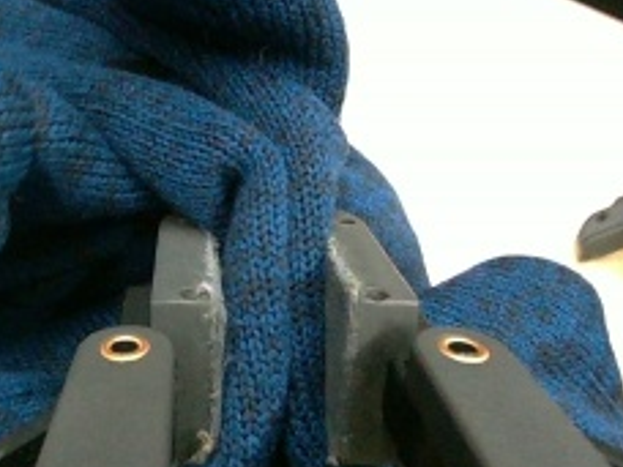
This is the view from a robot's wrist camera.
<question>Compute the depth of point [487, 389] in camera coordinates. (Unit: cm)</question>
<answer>It's 6.9 cm away.</answer>
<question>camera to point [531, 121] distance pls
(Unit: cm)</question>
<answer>Maybe 28.5 cm.</answer>
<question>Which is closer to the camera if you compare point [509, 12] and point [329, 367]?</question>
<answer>That would be point [329, 367].</answer>
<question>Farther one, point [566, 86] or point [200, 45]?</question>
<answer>Point [566, 86] is the farther one.</answer>
